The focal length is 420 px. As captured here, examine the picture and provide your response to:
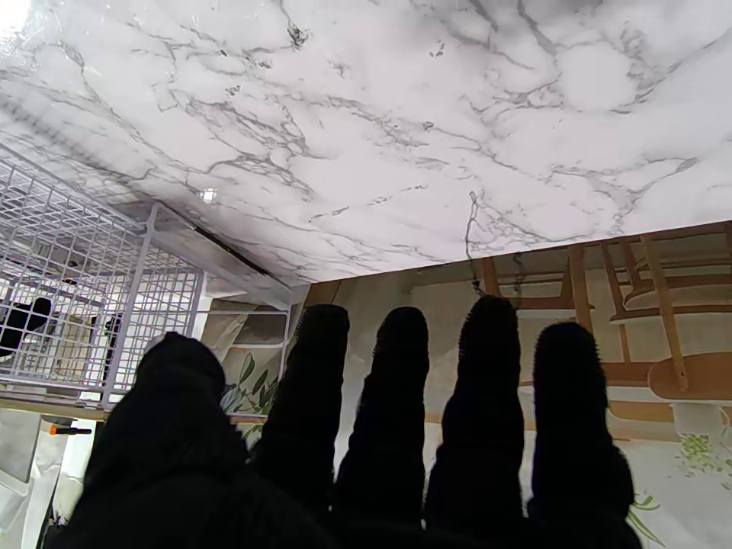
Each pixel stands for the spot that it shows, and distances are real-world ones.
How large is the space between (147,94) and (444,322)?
55.7 cm

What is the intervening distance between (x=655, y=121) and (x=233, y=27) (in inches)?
8.57

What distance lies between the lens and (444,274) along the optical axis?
2.491 feet

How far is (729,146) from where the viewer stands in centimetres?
23.3

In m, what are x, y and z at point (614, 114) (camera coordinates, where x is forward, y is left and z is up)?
(0.221, -0.130, 0.083)

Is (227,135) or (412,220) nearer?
(227,135)

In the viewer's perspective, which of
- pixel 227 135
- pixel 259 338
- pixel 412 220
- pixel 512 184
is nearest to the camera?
pixel 227 135

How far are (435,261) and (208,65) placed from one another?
0.28 m

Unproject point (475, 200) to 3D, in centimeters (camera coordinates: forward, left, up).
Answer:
(31.6, -8.2, 5.5)

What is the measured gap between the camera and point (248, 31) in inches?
7.63

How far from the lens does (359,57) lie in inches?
7.95

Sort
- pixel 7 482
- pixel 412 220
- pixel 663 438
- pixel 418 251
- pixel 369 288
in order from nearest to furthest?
pixel 412 220 → pixel 418 251 → pixel 663 438 → pixel 369 288 → pixel 7 482

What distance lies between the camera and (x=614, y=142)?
241 mm

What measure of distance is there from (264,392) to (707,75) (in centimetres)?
84.1

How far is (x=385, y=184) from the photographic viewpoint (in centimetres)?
30.6

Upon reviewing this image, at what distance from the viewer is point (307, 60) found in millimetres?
207

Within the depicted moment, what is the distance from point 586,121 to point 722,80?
0.06m

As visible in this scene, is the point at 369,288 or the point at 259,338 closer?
the point at 369,288

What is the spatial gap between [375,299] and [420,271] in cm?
10.2

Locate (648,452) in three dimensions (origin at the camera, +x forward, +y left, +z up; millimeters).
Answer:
(458, -319, -201)

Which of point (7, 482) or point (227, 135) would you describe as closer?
point (227, 135)

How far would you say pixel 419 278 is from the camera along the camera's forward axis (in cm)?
78.6

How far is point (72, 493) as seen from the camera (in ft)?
4.12
